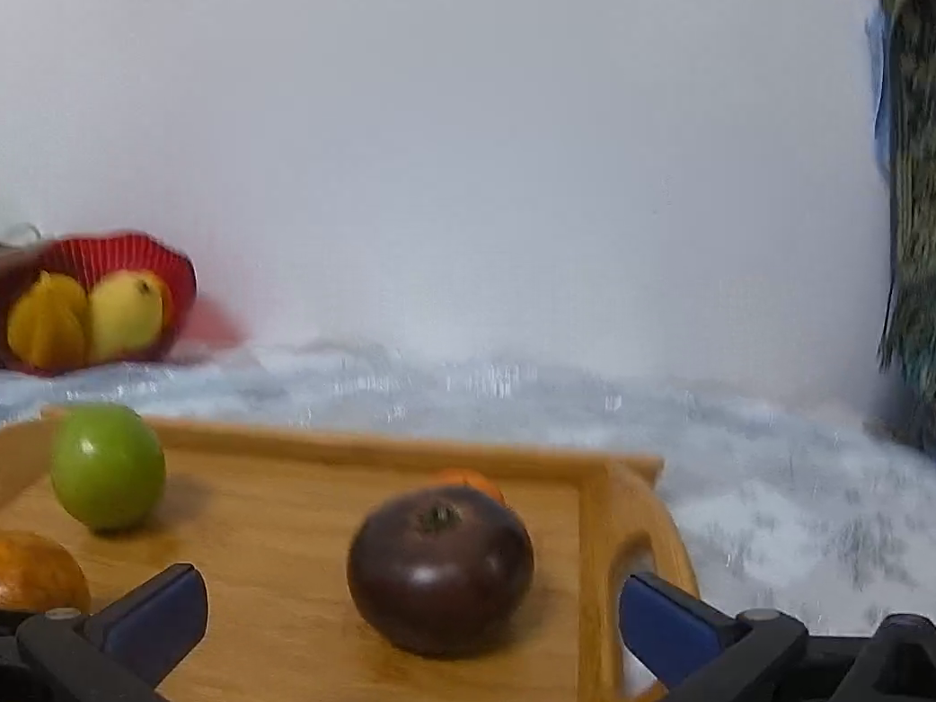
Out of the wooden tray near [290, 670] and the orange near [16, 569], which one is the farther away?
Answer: wooden tray
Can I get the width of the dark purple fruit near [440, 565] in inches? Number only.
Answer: 2.5
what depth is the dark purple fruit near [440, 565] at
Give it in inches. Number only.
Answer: 8.5
